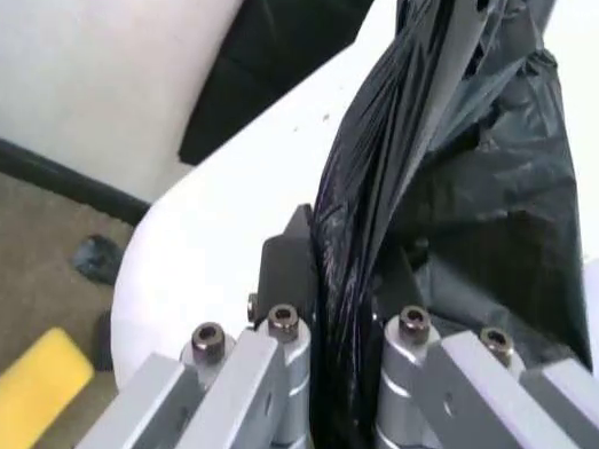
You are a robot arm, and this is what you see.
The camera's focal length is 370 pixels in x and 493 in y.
Given the point at <5, 339> and the point at <56, 229>, the farther one from the lens is the point at <56, 229>.
Of the point at <257, 17> and the point at <41, 198>, nearest the camera position is the point at <257, 17>.
distance from the point at <29, 36> to the point at <5, 339> is roughly 0.271 m
The distance from the camera to the point at <401, 377> is 0.083 m.
Between the point at <400, 440> and the point at <29, 36>, the nearer to the camera turns out to be the point at <400, 440>.
The point at <400, 440> and the point at <56, 229> sit about 0.547 m from each other.
Taking depth into account, the point at <41, 198> and the point at <401, 377> are 0.566 m apart.
